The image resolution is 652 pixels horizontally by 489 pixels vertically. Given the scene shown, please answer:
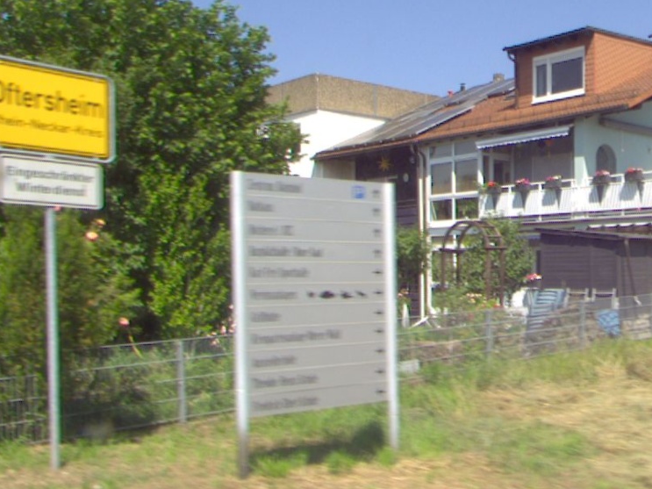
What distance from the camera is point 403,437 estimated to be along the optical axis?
827cm

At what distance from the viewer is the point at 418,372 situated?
1244 cm

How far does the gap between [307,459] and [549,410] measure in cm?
422

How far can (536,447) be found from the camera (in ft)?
26.5

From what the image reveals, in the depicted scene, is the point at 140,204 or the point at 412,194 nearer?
the point at 140,204

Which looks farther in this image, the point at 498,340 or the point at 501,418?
the point at 498,340

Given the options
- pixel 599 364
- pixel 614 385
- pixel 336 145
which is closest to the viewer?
pixel 614 385

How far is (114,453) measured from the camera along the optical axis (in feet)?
26.8

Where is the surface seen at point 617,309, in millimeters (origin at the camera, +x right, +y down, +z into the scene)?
(5362, 1137, 15306)

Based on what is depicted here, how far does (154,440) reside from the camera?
8.79 m

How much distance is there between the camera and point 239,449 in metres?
8.18

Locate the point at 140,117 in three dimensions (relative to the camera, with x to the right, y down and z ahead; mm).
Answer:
(-2524, -1732, 13472)

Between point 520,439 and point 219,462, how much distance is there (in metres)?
2.81

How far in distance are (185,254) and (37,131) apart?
6078mm

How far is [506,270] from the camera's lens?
19205 mm

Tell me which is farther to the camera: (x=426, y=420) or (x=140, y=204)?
(x=140, y=204)

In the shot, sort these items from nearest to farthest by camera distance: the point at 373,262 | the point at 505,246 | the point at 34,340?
the point at 373,262 < the point at 34,340 < the point at 505,246

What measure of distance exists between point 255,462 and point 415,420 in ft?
9.26

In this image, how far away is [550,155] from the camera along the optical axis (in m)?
25.6

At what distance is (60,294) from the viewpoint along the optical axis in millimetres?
8445

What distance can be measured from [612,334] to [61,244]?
9960mm

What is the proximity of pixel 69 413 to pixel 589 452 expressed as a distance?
198 inches

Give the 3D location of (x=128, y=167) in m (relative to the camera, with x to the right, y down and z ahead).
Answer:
(-2.57, -0.99, 12.74)
